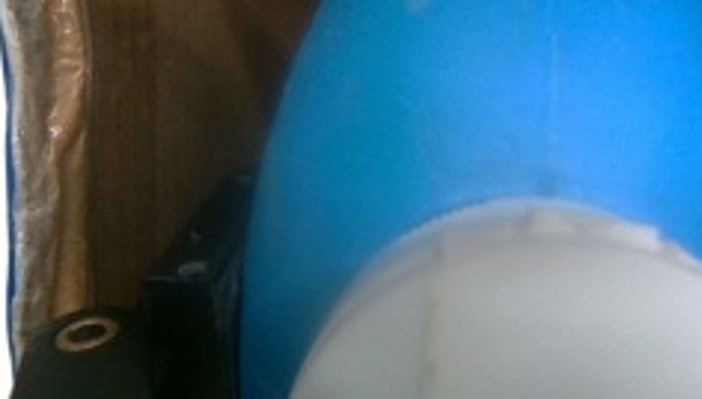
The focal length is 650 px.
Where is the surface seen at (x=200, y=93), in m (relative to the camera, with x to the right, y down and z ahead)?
(-0.022, -0.016, 0.097)

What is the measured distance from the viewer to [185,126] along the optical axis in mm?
92

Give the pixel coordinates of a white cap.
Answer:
[563, 388]

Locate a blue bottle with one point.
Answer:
[519,87]

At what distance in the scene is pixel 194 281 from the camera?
7.8 cm

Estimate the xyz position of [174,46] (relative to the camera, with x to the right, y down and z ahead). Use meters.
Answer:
(-0.026, -0.023, 0.096)

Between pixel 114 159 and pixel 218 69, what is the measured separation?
0.03 metres

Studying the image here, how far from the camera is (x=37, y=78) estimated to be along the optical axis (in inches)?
2.68

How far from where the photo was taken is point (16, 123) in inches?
2.71

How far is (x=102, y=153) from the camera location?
3.07 inches

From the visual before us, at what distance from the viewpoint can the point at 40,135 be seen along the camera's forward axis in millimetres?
69

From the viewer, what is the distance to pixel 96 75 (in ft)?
0.25

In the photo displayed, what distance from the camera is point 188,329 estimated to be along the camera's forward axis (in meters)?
0.08
